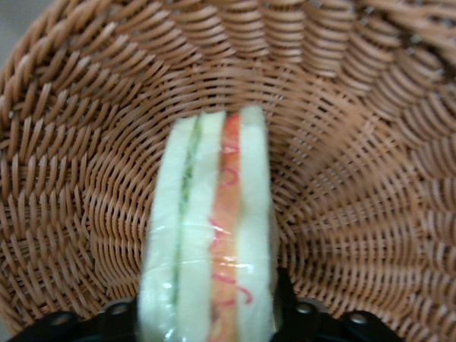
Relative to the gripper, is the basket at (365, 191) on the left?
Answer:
No.
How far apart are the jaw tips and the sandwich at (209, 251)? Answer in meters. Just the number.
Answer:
0.064
